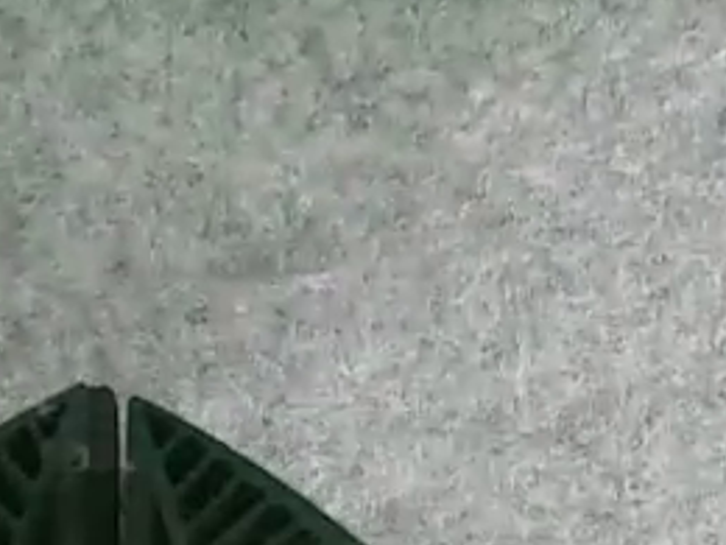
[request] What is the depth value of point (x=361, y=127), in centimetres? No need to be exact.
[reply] about 23 cm
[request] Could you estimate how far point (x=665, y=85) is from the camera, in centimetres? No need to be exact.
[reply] about 24 cm
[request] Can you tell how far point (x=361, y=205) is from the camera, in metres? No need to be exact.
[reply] about 0.24 m
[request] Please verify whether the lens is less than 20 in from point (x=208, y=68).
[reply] yes
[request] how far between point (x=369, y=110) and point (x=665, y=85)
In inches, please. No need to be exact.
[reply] about 2 in
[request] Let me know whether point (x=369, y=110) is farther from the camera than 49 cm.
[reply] no
